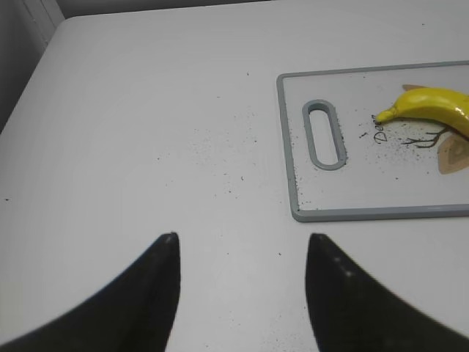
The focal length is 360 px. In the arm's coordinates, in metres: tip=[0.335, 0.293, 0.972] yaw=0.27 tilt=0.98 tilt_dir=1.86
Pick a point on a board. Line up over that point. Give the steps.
Board: pixel (366, 191)
Going straight down, the gripper lands: below the picture
Error right in the picture ≈ 0.125 m
Error up in the picture ≈ 0.154 m
Picture right, in the arm's axes = (cos(yaw), sin(yaw)) = (cos(0.27), sin(0.27)) = (0.964, 0.267)
Picture up, in the arm's axes = (-sin(yaw), cos(yaw)) = (-0.267, 0.964)
Move = error right × picture right + error up × picture up = 0.125 × (0.964, 0.267) + 0.154 × (-0.267, 0.964) = (0.079, 0.182) m
New position = tip + move = (0.335, 0.293) + (0.079, 0.182) = (0.414, 0.475) m
Length of the move = √(0.079² + 0.182²) = 0.198 m
Lined up before the move (within 0.02 m)? 0.198 ≥ 0.02, so no
